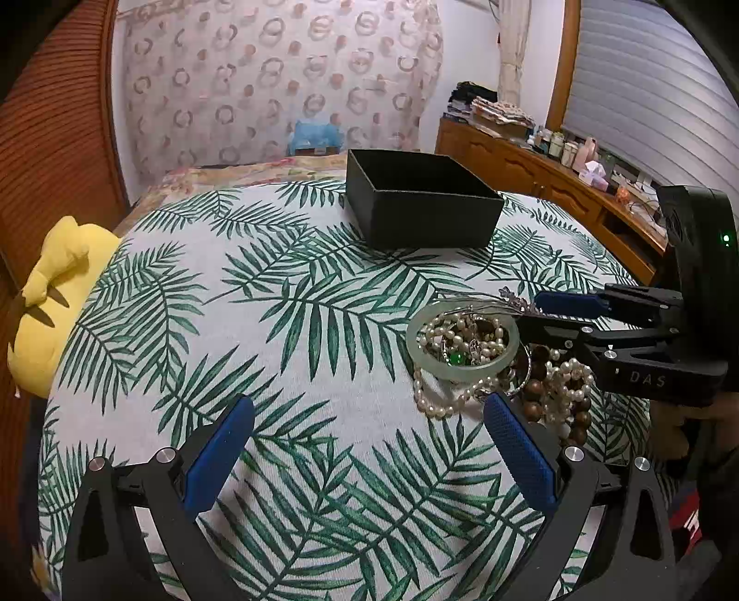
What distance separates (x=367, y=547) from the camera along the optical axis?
0.322 feet

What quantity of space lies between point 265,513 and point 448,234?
0.252 meters

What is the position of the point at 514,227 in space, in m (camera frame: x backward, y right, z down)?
(-0.318, 0.185, -0.111)

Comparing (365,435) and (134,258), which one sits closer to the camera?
(365,435)

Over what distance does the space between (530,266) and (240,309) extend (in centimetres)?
27.5

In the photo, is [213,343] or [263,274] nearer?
[213,343]

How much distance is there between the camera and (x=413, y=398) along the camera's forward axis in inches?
6.10

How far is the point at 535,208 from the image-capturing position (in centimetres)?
38.2

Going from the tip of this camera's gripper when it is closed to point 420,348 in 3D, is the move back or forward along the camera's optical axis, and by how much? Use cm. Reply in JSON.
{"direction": "forward", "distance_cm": 3.2}

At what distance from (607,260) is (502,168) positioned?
1441 millimetres

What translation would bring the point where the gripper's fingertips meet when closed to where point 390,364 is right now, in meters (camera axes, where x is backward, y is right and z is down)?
(-0.038, 0.013, -0.005)

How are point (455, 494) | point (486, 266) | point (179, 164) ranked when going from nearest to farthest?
point (455, 494)
point (486, 266)
point (179, 164)

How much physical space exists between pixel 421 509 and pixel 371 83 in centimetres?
224.7

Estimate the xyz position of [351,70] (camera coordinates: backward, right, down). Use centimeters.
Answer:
(-143.4, -12.4, -170.5)

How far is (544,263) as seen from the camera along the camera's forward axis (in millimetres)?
270

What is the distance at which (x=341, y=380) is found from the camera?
158 millimetres

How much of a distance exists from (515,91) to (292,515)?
2426 millimetres

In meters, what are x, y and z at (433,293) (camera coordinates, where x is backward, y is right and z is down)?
(-0.215, 0.049, -0.016)

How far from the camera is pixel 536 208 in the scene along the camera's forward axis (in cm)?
38.6

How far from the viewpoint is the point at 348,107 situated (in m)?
1.650

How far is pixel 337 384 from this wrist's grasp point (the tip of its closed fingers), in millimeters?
31

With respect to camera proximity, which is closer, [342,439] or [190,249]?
[342,439]

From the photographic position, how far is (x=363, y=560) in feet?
0.306

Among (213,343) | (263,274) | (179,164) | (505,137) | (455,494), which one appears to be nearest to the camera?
(455,494)

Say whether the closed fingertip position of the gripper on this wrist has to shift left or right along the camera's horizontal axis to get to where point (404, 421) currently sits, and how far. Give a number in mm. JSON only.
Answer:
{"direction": "right", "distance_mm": 19}

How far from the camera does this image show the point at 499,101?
1.496 metres

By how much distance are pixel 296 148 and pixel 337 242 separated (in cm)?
187.1
